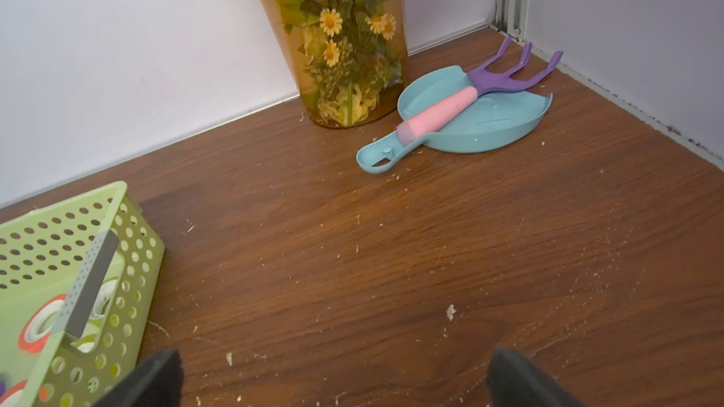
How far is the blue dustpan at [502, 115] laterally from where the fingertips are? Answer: It comes to 182 millimetres to the right.
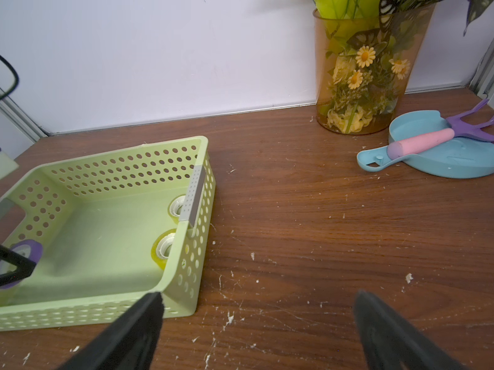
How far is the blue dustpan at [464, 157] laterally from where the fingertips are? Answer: It comes to 299 millimetres to the right.
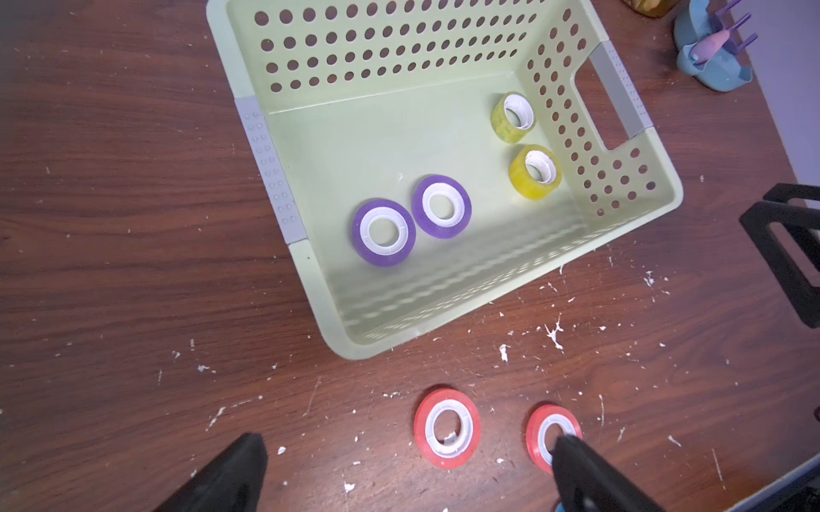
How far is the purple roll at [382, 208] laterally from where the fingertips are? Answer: It comes to 24 millimetres to the left.
